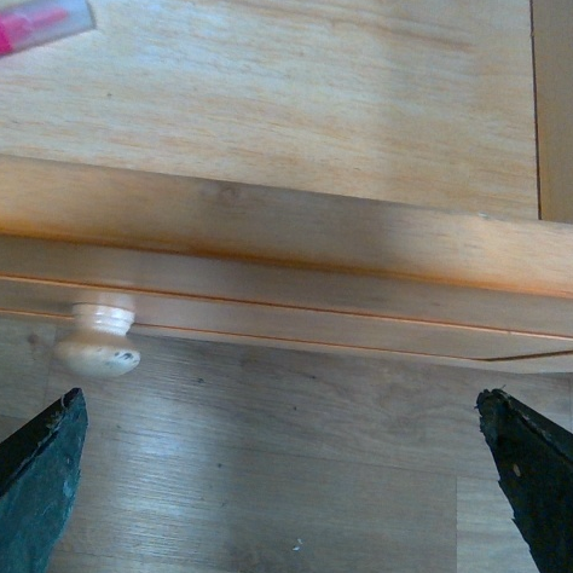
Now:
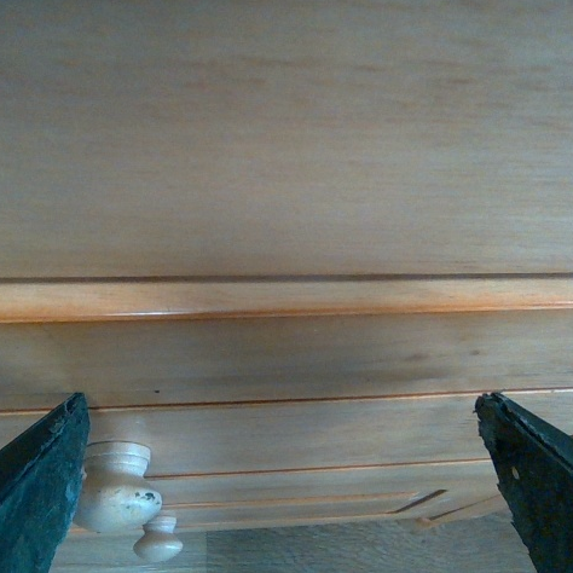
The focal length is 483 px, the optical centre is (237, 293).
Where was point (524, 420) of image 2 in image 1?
on the gripper
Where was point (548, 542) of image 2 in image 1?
on the gripper
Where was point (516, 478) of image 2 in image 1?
on the gripper
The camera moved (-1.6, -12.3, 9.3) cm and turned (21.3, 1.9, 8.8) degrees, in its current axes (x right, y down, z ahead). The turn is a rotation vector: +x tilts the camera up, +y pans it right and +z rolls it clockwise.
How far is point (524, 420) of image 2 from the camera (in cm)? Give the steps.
Same point in image 1: it moves with the camera, so can't triangulate
Depth ≈ 8.5 cm
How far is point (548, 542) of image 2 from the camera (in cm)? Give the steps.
Same point in image 1: it moves with the camera, so can't triangulate
Depth ≈ 8.1 cm
